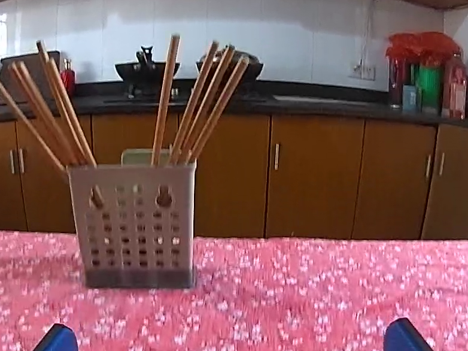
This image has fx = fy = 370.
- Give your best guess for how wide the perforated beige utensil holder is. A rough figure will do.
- 124 mm
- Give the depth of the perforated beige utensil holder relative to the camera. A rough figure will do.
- 367 mm
